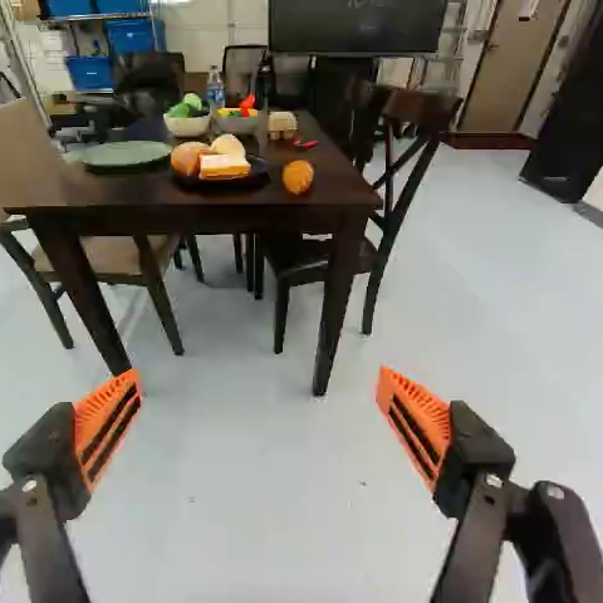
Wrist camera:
Ignore everything else; how wide is the croissant? Give it in metres. Just the number.
=> 0.069
What's the distance from my viewpoint to the dark table? Give it in metres. Just the number.
=> 0.654
What depth does the camera see the empty plate at? Give it in metres. Just the number.
=> 0.861
What's the 3D distance the empty plate to the dark table? Give it in metres. Just the number.
=> 0.311
